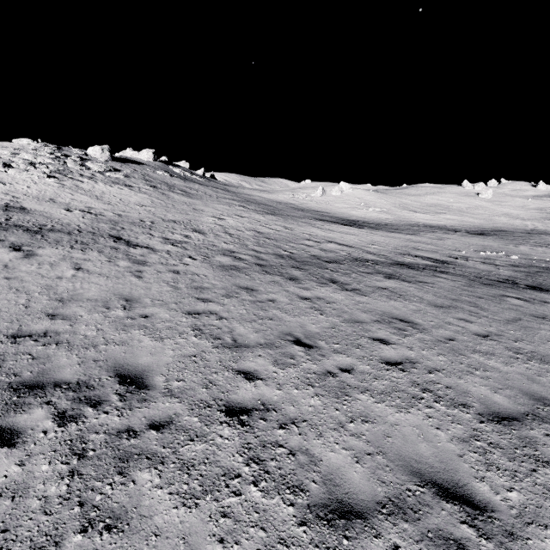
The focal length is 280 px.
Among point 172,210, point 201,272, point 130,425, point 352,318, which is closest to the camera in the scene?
point 130,425

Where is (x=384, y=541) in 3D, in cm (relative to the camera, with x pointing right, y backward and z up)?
(135, -338, -328)

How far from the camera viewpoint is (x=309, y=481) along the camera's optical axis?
3996 millimetres

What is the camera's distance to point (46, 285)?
945cm

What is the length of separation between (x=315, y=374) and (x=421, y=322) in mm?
5056

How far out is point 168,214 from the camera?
24.0 metres

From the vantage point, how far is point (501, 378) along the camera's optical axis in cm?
673

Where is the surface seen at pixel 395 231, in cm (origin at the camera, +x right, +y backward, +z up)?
(1475, -3359, 530)

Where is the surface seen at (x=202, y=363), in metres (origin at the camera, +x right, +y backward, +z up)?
(-1.67, -6.32, -2.03)

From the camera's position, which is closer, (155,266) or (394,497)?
(394,497)

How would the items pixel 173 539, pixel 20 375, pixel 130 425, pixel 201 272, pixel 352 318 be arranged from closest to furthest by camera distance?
pixel 173 539, pixel 130 425, pixel 20 375, pixel 352 318, pixel 201 272

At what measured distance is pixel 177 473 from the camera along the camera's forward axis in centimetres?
395

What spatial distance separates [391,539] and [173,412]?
3700 millimetres

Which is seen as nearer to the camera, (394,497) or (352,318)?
(394,497)

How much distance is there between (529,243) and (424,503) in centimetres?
3915

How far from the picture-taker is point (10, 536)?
10.2ft

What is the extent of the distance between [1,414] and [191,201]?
98.2 ft

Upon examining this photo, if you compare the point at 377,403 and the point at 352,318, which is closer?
the point at 377,403

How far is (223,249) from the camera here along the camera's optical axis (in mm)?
15930

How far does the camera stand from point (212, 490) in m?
3.78

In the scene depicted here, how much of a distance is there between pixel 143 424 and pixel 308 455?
2778 millimetres

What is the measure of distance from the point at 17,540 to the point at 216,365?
367 cm

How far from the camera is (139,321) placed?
7.80 metres
